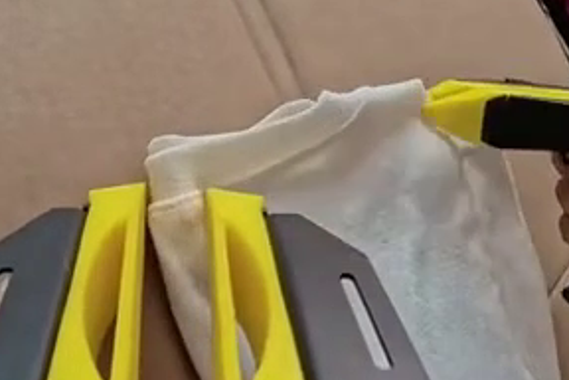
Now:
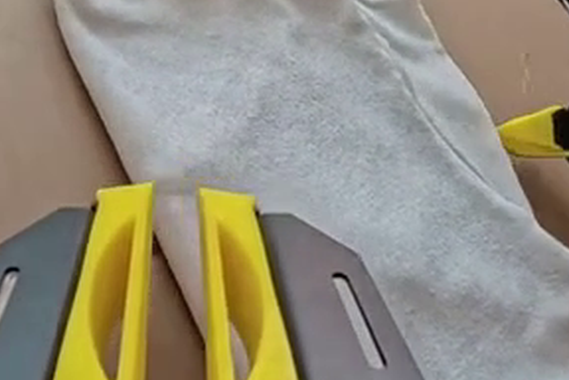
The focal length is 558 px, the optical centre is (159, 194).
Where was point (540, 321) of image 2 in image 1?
out of view
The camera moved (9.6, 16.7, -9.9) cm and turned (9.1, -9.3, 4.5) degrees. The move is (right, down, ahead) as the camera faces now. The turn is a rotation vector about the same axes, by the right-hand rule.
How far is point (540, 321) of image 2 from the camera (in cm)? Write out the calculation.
Match in image 1: out of view, so can't triangulate
Depth ≈ 31.7 cm
